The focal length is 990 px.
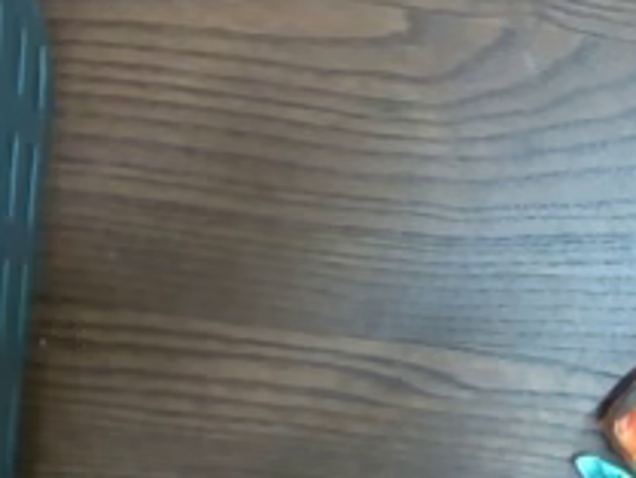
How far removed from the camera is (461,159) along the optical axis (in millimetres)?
362

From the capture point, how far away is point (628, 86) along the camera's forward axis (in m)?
0.36

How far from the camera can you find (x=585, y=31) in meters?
0.36

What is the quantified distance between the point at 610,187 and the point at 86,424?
206 millimetres

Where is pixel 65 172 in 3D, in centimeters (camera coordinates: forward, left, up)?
(37.6, 8.8, 2.4)

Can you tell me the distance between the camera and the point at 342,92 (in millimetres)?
368

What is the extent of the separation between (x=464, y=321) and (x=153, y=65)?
0.15 metres

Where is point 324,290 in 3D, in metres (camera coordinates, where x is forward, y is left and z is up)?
(0.364, -0.003, -0.019)

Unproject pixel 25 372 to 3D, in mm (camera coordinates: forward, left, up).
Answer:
(372, 100, -47)

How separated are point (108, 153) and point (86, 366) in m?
0.08

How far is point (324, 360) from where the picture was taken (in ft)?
1.19

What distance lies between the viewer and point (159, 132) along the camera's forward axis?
37.3cm

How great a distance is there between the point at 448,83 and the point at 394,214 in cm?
5.3

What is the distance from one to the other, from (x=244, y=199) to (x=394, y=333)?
72 millimetres

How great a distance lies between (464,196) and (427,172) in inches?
0.63

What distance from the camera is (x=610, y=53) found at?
35.9 cm

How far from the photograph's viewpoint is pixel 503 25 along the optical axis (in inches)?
14.32

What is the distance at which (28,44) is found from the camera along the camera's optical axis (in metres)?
0.33
